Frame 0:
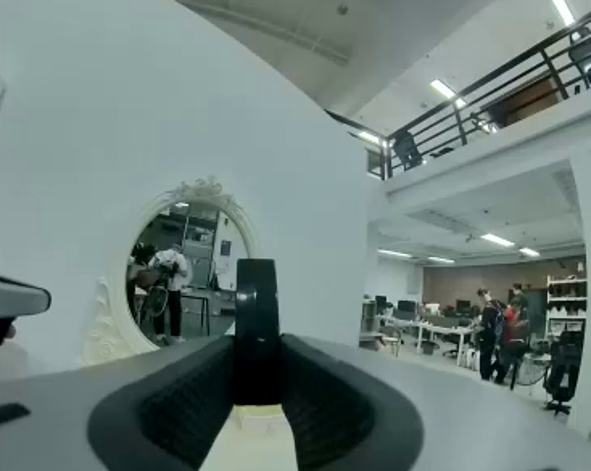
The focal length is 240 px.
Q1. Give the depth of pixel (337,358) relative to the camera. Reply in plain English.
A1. Approximately 0.088 m.

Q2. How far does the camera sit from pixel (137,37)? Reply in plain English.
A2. About 0.648 m from the camera.

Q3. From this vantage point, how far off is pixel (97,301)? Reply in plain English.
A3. About 0.561 m.

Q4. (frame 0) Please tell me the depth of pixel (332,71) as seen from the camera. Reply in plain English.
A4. I'd say 3.530 m.

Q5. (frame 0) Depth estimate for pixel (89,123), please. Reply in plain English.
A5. Roughly 0.548 m.

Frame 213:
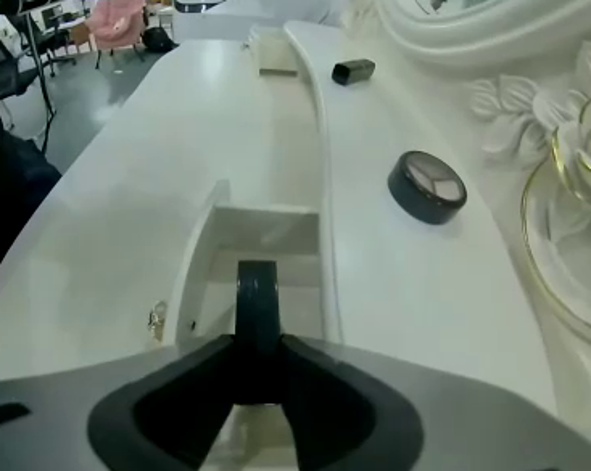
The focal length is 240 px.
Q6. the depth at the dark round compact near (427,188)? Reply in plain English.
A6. I'd say 0.135 m.

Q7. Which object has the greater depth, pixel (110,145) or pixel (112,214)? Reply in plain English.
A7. Pixel (110,145) is deeper.

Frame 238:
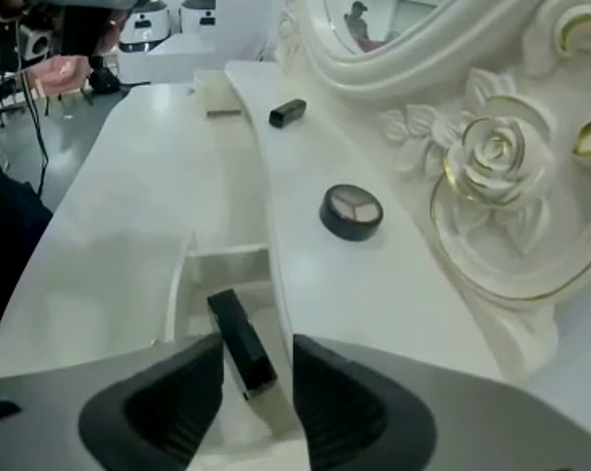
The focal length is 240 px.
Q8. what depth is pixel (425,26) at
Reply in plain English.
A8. That's 0.145 m.

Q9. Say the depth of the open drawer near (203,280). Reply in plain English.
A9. It's about 0.200 m away.

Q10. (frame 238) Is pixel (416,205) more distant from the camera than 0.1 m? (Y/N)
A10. Y

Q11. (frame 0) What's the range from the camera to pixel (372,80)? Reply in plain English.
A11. That's 3.277 m.

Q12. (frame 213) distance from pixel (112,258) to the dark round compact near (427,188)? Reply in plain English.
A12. roughly 0.232 m

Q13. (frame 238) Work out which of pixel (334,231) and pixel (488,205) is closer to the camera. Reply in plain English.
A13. Pixel (488,205), it seems.

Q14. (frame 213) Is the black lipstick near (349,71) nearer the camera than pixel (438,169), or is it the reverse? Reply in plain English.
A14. The nearer one is pixel (438,169).

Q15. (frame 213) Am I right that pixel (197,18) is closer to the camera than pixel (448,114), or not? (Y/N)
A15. N

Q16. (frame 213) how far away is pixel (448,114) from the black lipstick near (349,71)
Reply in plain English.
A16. It's about 0.109 m.

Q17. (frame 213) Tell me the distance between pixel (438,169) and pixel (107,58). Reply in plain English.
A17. That's roughly 2.633 m.

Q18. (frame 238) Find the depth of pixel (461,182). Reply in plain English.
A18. It's 0.149 m away.

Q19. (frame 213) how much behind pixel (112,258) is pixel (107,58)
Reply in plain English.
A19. by 1.272 m

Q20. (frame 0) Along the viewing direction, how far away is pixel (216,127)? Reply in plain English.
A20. Close to 0.778 m.

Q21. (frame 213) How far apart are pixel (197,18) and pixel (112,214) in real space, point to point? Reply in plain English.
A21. The distance is about 1.997 m.

